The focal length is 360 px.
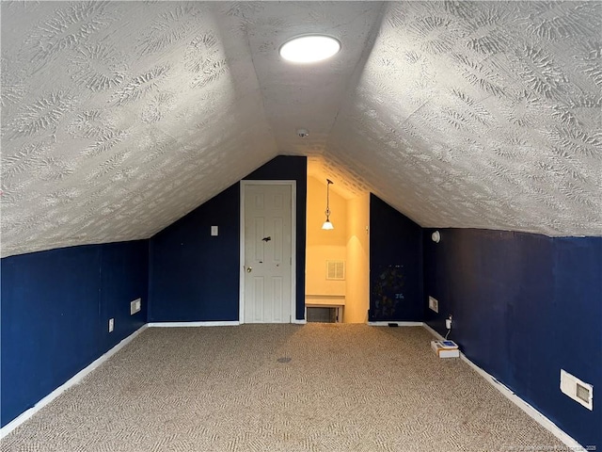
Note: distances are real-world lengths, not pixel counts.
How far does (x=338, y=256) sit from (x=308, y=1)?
663cm

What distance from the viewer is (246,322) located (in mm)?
4801

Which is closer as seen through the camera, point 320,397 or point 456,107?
point 456,107

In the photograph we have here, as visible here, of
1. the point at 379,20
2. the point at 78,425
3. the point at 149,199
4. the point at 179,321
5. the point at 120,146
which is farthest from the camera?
the point at 179,321

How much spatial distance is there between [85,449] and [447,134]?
8.88 feet

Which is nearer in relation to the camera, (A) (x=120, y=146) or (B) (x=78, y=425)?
(A) (x=120, y=146)

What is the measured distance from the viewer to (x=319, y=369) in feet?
10.7

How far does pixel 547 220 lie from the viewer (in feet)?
6.93

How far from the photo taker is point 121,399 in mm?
2695

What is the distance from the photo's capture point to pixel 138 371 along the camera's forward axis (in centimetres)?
323

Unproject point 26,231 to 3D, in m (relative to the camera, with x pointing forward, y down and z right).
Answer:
(2.06, 0.03, -1.57)

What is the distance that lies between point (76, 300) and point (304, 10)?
9.38 ft

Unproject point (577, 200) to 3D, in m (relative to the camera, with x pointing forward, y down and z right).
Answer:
(1.69, -0.12, 1.30)

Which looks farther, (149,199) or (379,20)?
(149,199)

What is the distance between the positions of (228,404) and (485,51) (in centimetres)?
263

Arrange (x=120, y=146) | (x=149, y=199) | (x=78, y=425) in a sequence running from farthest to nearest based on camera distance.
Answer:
(x=149, y=199) > (x=78, y=425) > (x=120, y=146)

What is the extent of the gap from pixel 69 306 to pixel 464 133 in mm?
3099

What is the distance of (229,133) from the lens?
9.18 feet

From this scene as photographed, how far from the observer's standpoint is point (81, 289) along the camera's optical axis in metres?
3.08

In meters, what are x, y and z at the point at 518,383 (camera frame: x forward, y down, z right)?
(2.61, 1.14, 1.58)

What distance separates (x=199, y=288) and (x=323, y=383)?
2.39 metres

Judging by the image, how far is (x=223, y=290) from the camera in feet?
15.7

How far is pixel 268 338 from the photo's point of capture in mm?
4172
